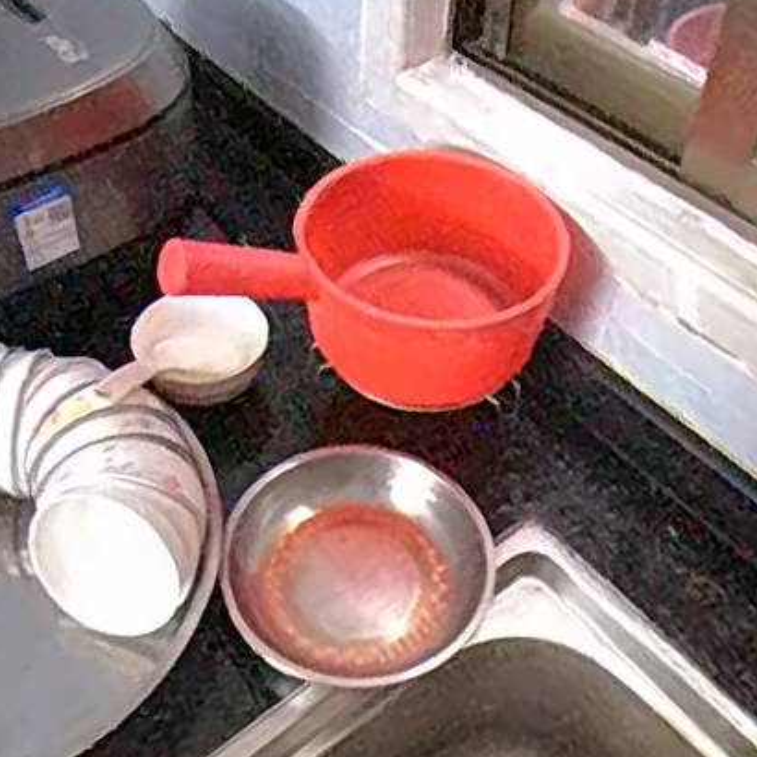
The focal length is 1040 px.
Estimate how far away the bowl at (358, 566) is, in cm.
71.1
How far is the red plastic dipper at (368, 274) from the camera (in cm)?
75.2
